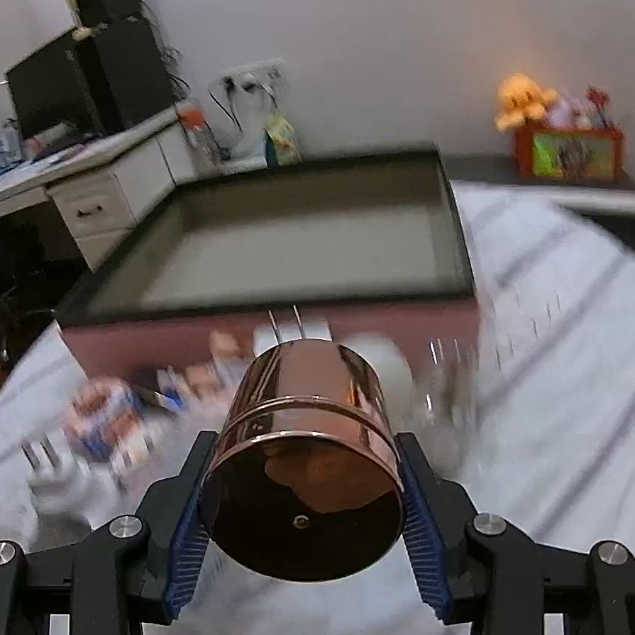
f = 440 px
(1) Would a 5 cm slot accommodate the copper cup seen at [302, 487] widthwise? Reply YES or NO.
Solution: YES
